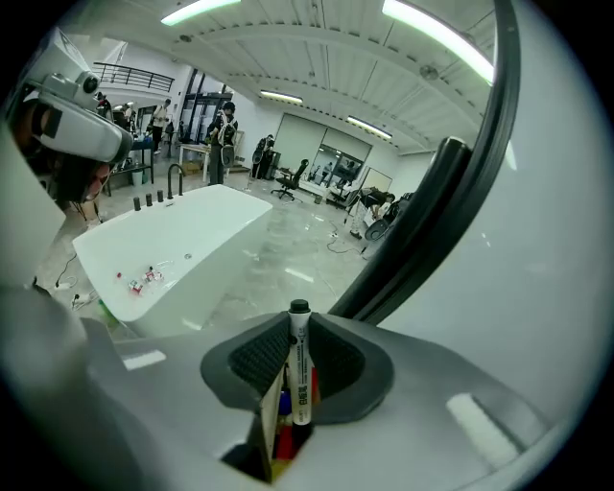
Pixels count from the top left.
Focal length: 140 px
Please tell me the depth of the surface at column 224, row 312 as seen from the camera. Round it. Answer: 3 feet
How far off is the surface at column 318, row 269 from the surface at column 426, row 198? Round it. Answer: 6 feet
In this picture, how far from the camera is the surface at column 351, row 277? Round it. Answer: 7 feet
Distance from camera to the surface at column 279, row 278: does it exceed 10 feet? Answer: no
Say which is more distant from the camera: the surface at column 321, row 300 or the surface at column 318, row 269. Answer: the surface at column 318, row 269
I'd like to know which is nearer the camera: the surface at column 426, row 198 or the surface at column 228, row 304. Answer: the surface at column 426, row 198
